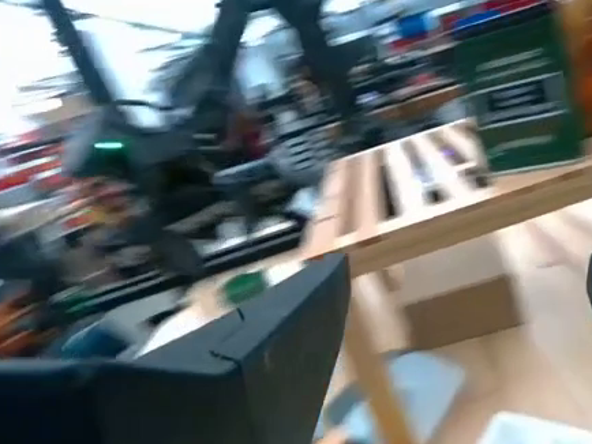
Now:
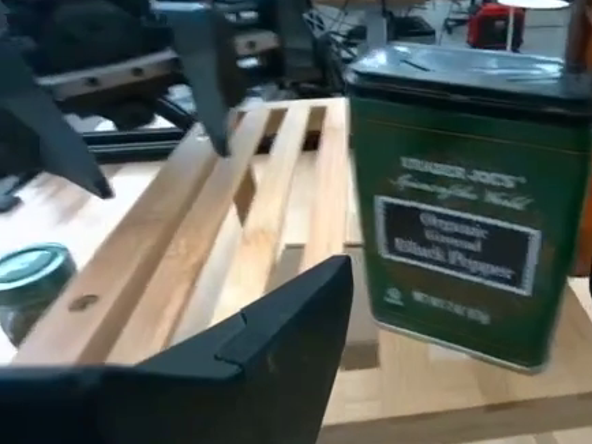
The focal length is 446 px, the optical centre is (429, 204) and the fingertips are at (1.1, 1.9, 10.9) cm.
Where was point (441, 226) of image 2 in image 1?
[508, 95]
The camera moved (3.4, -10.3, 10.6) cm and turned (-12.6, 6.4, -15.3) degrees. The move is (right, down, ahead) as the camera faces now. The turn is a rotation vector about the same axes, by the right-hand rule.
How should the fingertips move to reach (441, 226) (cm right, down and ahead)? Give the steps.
In image 1: (508, 95)
Lens distortion: small
Corrected for the turn = (508, 95) rotated by (12.6, -6.4, 15.3) degrees = (503, 8)
Disparity in y = 8 - 226 = -218 px
Pixels from centre = 8 - 204 = -196 px
Depth = (focal length * move down - pixels from centre * move ahead) / disparity = (446 * (-10.3) - (-196) * 10.6) / (-218) = (-4593.8 - (-2077.6)) / (-218) = -2516.2 / (-218) = 11.5 cm
Right of the camera = (x - centre x) * depth / focal length = (441 - 429) * 11.5 / 446 = 0.3 cm
Down from the camera = (y - centre y) * depth / focal length = (226 - 204) * 11.5 / 446 = 0.6 cm
Offset = (right, down, depth) - fingertips = (0.3, 0.6, 11.5) - (1.1, 1.9, 10.9) = (-0.8, -1.3, 0.6) cm
Would the fingertips close on that exact spot? maybe
